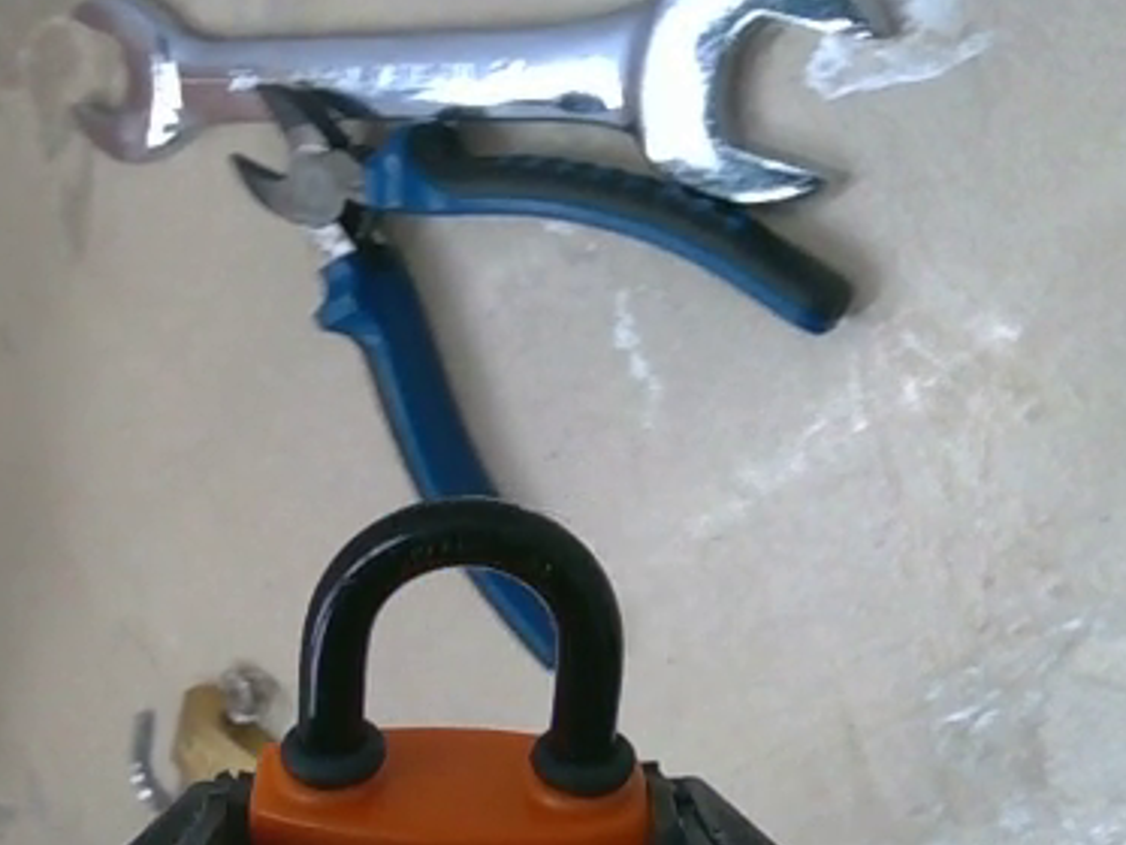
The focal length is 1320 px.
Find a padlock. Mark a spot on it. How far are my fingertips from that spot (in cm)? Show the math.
Where the fingertips would meet: pixel (456, 787), depth ≈ 14.8 cm
Padlock: pixel (445, 837), depth ≈ 12.9 cm
Ahead = object depth − fingertip depth = 12.9 − 14.8 = -1.9 cm
Right of the fingertips ≈ -0.1 cm
Down from the fingertips ≈ 0.2 cm
Straight-line distance = √(ahead² + right² + down²) = √((-1.9)² + (-0.1)² + 0.2²) = 1.9 cm
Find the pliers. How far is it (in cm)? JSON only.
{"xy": [348, 182], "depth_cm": 29.7}
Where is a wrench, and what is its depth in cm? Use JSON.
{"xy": [623, 70], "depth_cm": 25.8}
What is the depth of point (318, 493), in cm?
36.1
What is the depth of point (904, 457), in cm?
25.7
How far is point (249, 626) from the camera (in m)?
0.399
